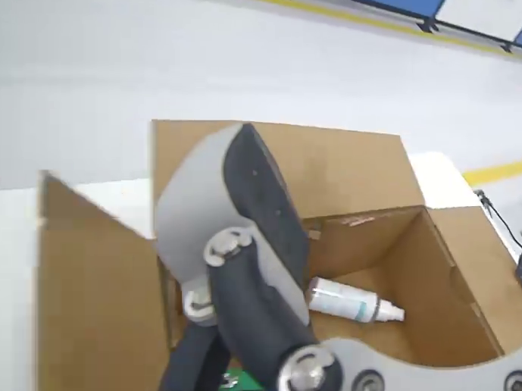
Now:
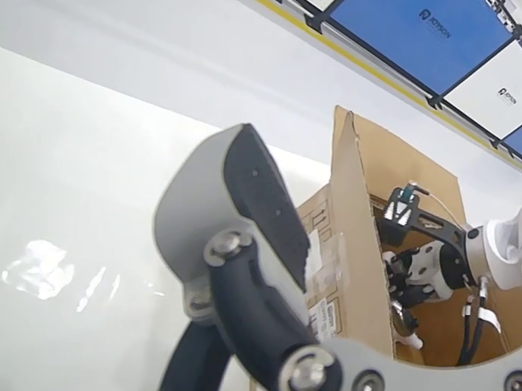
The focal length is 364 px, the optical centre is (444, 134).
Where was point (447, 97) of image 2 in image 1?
[439, 16]
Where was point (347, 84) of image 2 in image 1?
[323, 41]
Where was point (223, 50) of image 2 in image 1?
[171, 55]
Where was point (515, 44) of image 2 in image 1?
out of view
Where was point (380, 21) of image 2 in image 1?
out of view
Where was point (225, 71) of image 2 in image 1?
[181, 77]
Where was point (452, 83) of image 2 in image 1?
out of view
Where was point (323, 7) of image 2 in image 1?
out of view
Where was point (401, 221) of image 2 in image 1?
hidden
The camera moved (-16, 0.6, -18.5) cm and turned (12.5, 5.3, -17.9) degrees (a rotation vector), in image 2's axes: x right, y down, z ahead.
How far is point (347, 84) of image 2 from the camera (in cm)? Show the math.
In image 1: (323, 41)
Lens distortion: small
With the camera's turn undone = (323, 41) rotated by (-12.5, -5.3, 17.9) degrees = (313, 82)
Parallax in x = 313 - 347 = -34 px
Pixels from centre = 313 - 444 = -131 px
Depth = (focal length * move right - pixels from centre * move ahead) / parallax = (364 * (-16) - (-131) * (-18.5)) / (-34) = (-5824 - 2423.5) / (-34) = -8247.5 / (-34) = 242.6 cm
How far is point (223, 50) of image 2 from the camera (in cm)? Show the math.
In image 1: (171, 55)
Lens distortion: too large to triangulate
Depth: about 166.5 cm
